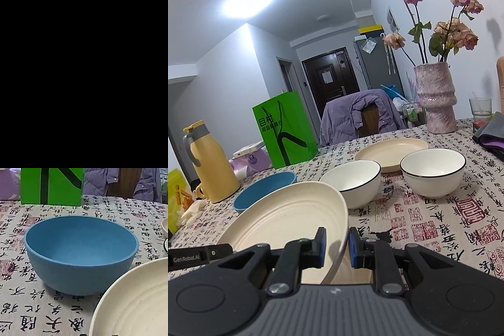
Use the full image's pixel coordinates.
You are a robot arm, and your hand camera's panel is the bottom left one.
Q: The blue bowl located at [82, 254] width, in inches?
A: Maybe 5.0in.
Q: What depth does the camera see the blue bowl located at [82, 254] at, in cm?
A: 36.2cm from the camera.
